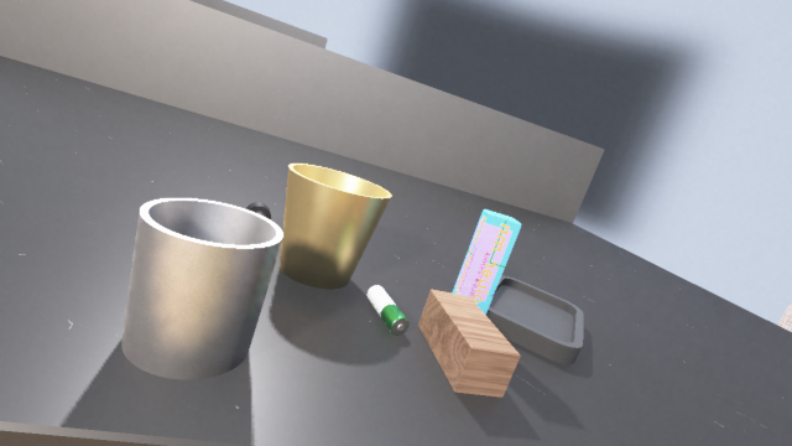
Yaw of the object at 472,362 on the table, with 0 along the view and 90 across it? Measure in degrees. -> About 19 deg
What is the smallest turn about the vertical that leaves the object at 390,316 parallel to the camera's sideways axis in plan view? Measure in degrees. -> About 66 deg
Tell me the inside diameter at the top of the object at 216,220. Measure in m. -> About 0.058 m
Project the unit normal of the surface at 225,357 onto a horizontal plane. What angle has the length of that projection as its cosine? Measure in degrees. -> About 2 deg
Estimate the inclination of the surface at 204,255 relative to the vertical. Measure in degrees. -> About 1 deg
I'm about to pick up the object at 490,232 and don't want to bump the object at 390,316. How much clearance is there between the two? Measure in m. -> About 0.049 m
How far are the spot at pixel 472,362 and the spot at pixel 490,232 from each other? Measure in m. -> About 0.107 m
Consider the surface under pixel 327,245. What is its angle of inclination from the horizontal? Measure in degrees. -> About 81 deg
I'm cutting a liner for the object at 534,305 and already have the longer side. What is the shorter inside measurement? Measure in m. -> About 0.079 m
